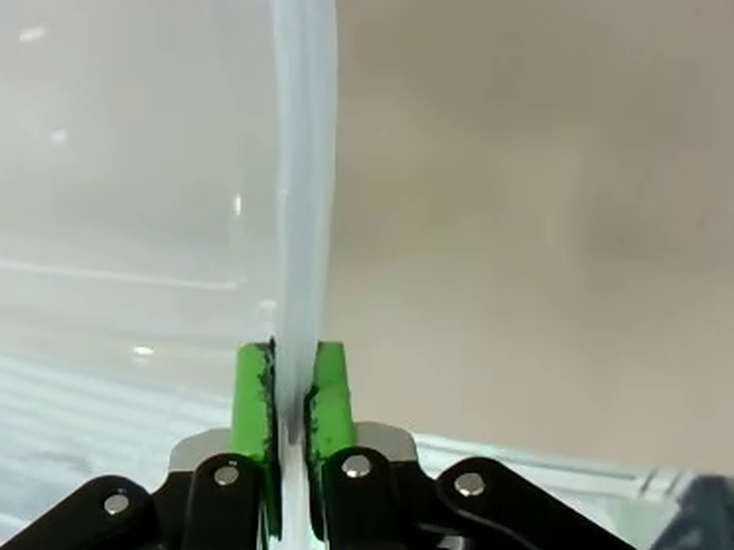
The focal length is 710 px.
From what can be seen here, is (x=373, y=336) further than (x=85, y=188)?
Yes

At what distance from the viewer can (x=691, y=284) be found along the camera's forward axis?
0.358 m

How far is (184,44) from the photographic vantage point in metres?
0.248

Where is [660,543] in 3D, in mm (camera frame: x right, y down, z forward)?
(811, 730, 1757)

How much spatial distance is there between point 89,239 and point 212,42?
0.106 m

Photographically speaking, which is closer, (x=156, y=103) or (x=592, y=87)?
(x=156, y=103)

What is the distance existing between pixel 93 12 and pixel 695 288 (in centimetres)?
32.0

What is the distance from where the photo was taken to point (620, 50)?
11.58 inches

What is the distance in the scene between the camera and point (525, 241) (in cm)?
35.3

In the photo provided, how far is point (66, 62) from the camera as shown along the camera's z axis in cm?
25.4

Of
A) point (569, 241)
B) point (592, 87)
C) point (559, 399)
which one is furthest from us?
point (559, 399)

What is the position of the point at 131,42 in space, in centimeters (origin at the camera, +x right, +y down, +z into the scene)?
(-8.7, -8.7, 24.8)

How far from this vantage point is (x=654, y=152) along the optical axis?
0.319 m

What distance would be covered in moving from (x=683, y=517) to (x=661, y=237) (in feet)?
5.383

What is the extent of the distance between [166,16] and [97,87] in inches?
1.68

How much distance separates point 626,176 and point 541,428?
0.565 feet

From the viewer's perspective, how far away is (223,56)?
249 mm

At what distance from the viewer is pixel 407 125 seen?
12.78 inches

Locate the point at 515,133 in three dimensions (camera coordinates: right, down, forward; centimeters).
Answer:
(6.9, -6.4, 32.1)

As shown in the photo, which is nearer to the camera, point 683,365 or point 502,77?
point 502,77

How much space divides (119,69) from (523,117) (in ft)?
0.583

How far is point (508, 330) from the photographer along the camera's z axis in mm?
386

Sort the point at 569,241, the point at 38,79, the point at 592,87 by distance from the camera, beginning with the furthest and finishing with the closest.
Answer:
the point at 569,241 > the point at 592,87 > the point at 38,79
